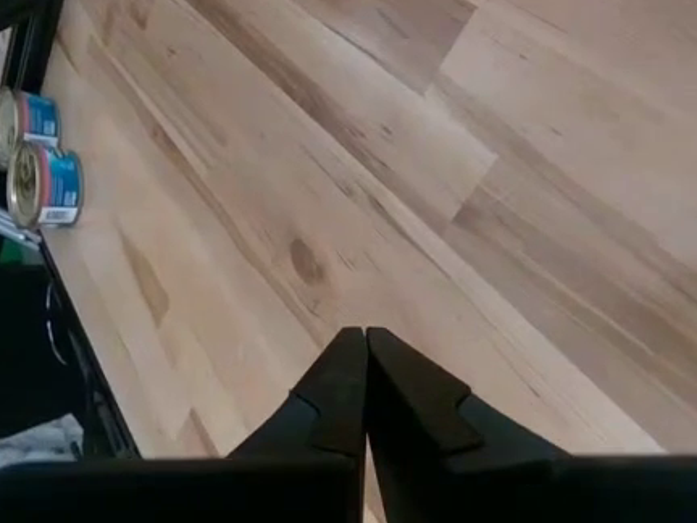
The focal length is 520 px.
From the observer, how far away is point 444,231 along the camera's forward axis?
239 mm

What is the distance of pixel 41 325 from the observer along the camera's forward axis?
7.387 ft

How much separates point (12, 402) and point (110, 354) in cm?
194.6

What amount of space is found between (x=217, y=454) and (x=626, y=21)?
0.33m

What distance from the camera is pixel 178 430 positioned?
386mm

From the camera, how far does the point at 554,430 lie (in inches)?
8.23

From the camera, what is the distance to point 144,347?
0.42 metres

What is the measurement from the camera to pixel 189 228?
0.37 metres

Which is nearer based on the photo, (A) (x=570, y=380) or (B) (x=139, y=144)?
(A) (x=570, y=380)

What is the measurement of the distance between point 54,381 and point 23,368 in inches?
5.27

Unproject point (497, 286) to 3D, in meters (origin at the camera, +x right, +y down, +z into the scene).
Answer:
(0.062, 0.010, 0.223)

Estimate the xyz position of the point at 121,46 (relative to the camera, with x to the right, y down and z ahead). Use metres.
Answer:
(-0.196, -0.186, 0.437)

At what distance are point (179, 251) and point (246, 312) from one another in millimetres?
86

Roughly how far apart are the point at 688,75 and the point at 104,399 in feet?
1.58

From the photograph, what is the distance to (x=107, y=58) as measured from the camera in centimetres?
45.5

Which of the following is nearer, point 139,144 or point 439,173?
point 439,173

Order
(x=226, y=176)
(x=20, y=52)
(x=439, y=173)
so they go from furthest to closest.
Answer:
(x=20, y=52) → (x=226, y=176) → (x=439, y=173)

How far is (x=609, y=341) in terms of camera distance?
196 millimetres

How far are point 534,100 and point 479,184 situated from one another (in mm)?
39

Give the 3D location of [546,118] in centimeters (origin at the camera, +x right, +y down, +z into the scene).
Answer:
(7.7, -5.6, 20.9)

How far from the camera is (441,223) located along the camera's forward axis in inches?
9.44

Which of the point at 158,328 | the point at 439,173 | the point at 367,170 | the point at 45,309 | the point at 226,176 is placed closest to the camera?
the point at 439,173

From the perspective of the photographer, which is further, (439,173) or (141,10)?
(141,10)
